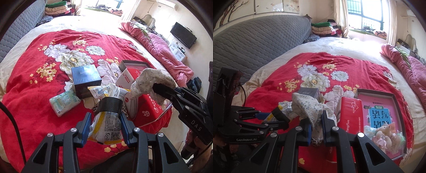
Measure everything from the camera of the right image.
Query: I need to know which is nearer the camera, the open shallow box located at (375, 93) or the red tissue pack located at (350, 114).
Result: red tissue pack
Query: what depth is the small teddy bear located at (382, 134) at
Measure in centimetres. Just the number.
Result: 14.9
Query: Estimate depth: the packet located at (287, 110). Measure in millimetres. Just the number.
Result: 159
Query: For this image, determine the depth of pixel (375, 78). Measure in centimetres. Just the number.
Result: 40.6
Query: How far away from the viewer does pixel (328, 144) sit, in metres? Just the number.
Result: 0.064
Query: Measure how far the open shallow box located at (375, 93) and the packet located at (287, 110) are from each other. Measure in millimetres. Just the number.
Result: 365
